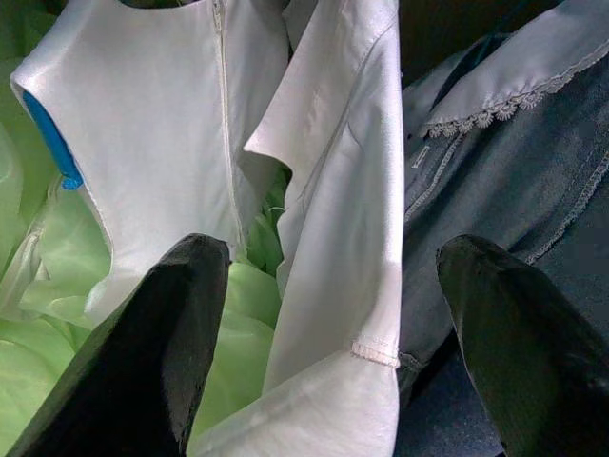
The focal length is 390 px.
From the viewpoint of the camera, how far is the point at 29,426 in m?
0.056

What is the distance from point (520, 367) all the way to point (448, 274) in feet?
0.112

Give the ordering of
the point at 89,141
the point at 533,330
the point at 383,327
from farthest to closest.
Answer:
the point at 89,141, the point at 383,327, the point at 533,330

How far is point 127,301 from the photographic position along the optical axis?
0.071 m

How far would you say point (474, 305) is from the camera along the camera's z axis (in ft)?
0.282

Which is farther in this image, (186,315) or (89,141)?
(89,141)

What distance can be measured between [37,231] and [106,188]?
0.062 metres

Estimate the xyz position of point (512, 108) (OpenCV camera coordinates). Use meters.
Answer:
(0.113, -0.065, 0.210)

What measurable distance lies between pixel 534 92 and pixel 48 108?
22.6cm

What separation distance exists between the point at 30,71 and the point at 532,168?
229mm

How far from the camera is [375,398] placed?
0.369ft

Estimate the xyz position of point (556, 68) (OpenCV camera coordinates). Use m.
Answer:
(0.126, -0.080, 0.195)

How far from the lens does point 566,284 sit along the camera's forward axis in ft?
0.582

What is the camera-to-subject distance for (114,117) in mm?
191

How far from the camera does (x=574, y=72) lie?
0.188 m

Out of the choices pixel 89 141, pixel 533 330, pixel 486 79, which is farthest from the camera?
pixel 486 79

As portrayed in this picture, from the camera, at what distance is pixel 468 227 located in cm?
23.7

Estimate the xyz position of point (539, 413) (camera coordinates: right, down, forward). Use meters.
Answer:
(0.039, 0.031, 0.065)

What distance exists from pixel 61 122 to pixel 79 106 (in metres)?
0.012

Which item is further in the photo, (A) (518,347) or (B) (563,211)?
(B) (563,211)

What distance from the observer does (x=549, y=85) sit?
0.196 m

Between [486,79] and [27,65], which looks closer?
[27,65]

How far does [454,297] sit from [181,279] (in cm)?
6.6
